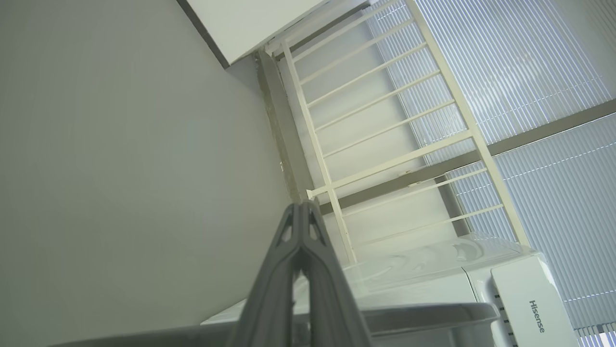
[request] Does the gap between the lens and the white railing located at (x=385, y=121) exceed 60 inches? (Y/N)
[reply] N
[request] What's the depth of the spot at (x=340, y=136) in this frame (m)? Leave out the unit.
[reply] 1.31
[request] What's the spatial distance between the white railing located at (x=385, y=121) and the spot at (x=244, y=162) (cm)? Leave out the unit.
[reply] 75
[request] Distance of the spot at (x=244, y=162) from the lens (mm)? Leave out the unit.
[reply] 1086
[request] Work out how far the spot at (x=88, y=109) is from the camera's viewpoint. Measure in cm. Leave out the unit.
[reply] 59
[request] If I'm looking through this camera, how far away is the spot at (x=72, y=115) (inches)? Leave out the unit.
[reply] 22
